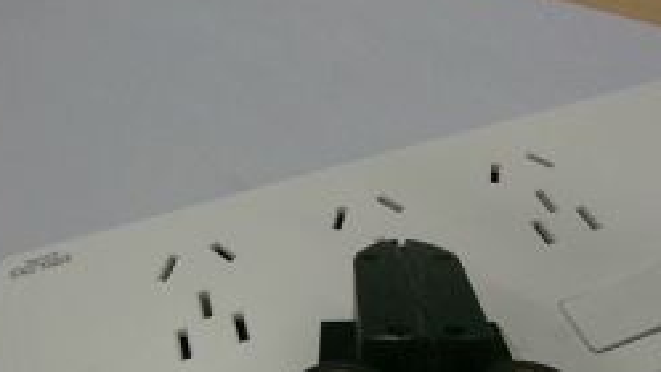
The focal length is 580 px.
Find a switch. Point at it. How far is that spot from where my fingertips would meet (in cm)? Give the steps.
Where the fingertips would meet: pixel (397, 285), depth ≈ 11.2 cm
Switch: pixel (649, 301), depth ≈ 12.4 cm
Ahead = object depth - fingertip depth = 12.4 - 11.2 = 1.2 cm
Right of the fingertips ≈ 5.5 cm
Down from the fingertips ≈ 0.4 cm
Distance = √(ahead² + right² + down²) = √(1.2² + 5.5² + 0.4²) = 5.6 cm
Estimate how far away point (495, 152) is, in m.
0.159
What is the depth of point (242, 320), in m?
0.129
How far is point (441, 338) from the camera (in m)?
0.076
